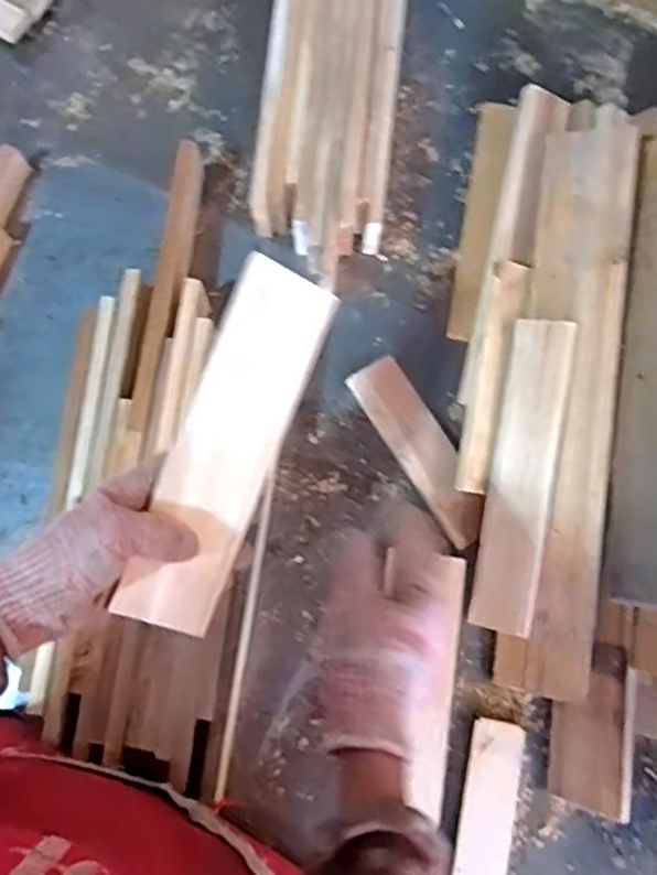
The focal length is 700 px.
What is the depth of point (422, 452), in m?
0.66
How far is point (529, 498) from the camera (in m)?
0.63
